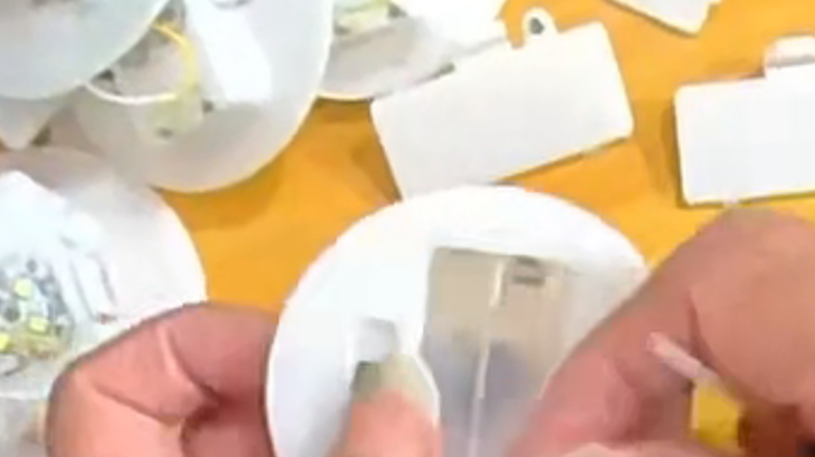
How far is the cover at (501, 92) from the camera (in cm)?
29.9
